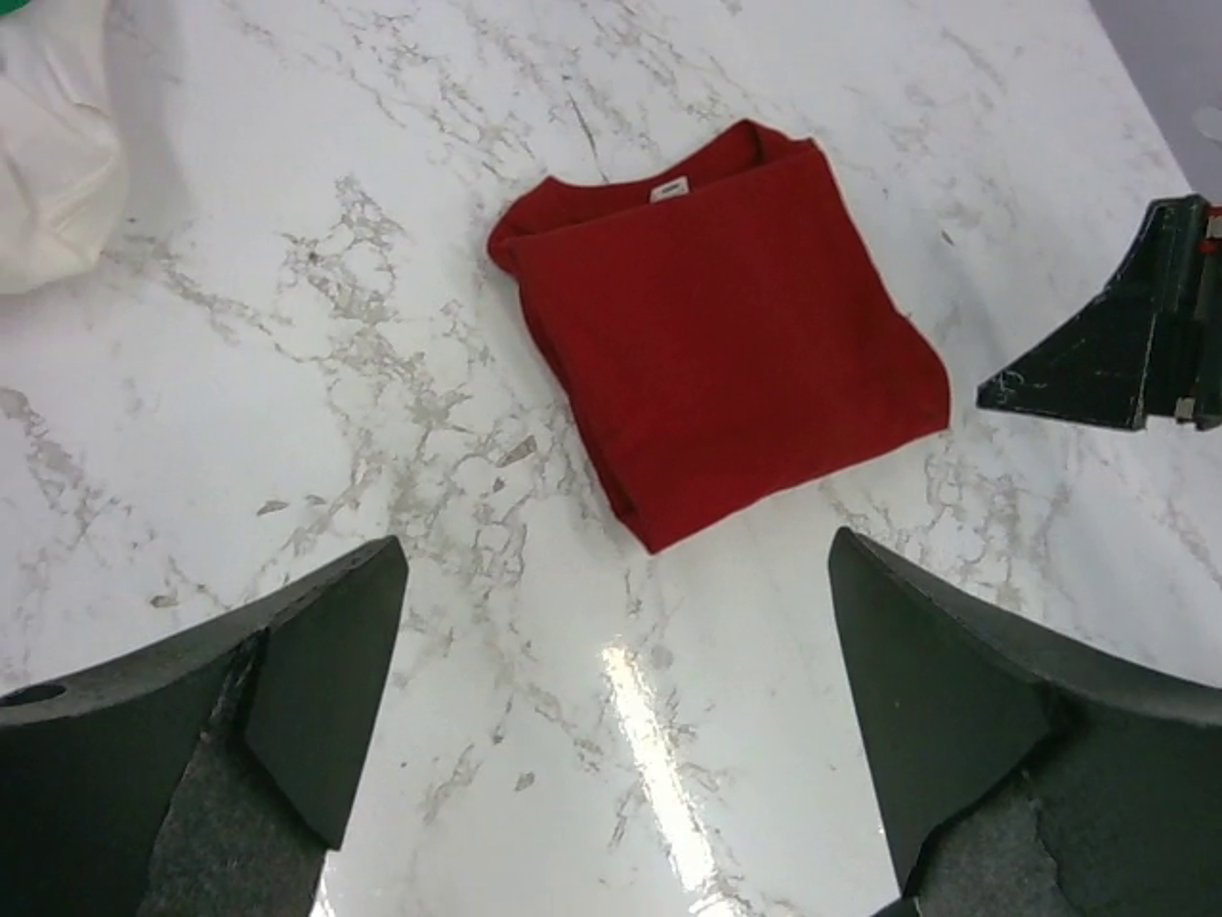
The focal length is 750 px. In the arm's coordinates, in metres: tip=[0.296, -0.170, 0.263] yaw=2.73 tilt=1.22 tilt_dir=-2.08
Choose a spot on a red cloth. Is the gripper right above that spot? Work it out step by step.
Red cloth: pixel (728, 344)
Spot straight below the gripper: (488, 651)
Error right in the image ≈ 0.115 m
Error up in the image ≈ 0.161 m
Image right, in the arm's axes = (cos(yaw), sin(yaw)) = (cos(2.73), sin(2.73)) = (-0.916, 0.400)
Image up, in the arm's axes = (-sin(yaw), cos(yaw)) = (-0.400, -0.916)
Move = error right × image right + error up × image up = 0.115 × (-0.916, 0.400) + 0.161 × (-0.400, -0.916) = (-0.170, -0.101) m
Target = tip + move = (0.296, -0.170) + (-0.170, -0.101) = (0.126, -0.271) m
Length of the move = √((-0.170)² + (-0.101)²) = 0.198 m
Lined up (within 0.02 m)? 0.198 ≥ 0.02, so no
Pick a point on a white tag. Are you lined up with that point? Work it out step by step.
White tag: pixel (676, 186)
Spot straight below the gripper: (488, 651)
Error right in the image ≈ 0.098 m
Error up in the image ≈ 0.281 m
Image right, in the arm's axes = (cos(yaw), sin(yaw)) = (cos(2.73), sin(2.73)) = (-0.916, 0.400)
Image up, in the arm's axes = (-sin(yaw), cos(yaw)) = (-0.400, -0.916)
Move = error right × image right + error up × image up = 0.098 × (-0.916, 0.400) + 0.281 × (-0.400, -0.916) = (-0.202, -0.218) m
Target = tip + move = (0.296, -0.170) + (-0.202, -0.218) = (0.094, -0.388) m
Length of the move = √((-0.202)² + (-0.218)²) = 0.297 m
Lined up (within 0.02 m)? 0.297 ≥ 0.02, so no
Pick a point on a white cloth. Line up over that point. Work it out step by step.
White cloth: pixel (62, 148)
Spot straight below the gripper: (488, 651)
Error right in the image ≈ -0.188 m
Error up in the image ≈ 0.182 m
Image right, in the arm's axes = (cos(yaw), sin(yaw)) = (cos(2.73), sin(2.73)) = (-0.916, 0.400)
Image up, in the arm's axes = (-sin(yaw), cos(yaw)) = (-0.400, -0.916)
Move = error right × image right + error up × image up = -0.188 × (-0.916, 0.400) + 0.182 × (-0.400, -0.916) = (0.099, -0.242) m
Target = tip + move = (0.296, -0.170) + (0.099, -0.242) = (0.395, -0.412) m
Length of the move = √(0.099² + (-0.242)²) = 0.261 m
Lined up to begin with (within 0.02 m)? 0.261 ≥ 0.02, so no
